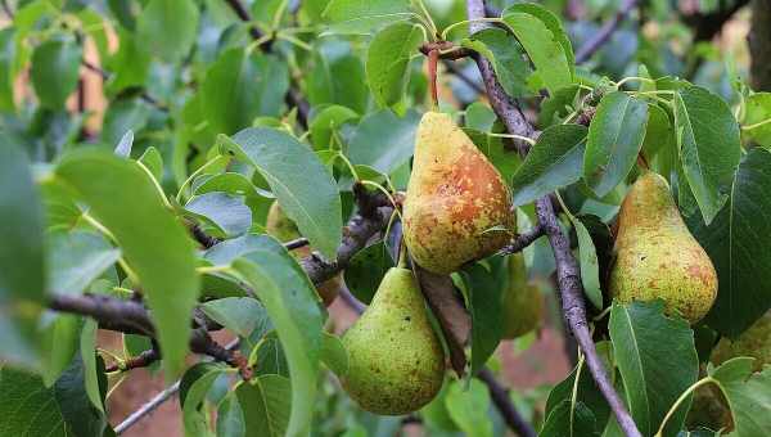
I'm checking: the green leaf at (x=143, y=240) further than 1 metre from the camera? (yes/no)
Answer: No
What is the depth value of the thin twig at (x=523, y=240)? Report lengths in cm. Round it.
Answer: Close to 92 centimetres.
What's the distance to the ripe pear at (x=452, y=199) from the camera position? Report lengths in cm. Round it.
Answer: Around 87 centimetres.
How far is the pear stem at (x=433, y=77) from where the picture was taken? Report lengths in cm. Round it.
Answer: Maybe 92 centimetres.
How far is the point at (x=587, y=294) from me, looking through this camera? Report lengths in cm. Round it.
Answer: That's 89 centimetres.
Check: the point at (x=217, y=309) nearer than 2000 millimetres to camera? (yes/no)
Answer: Yes
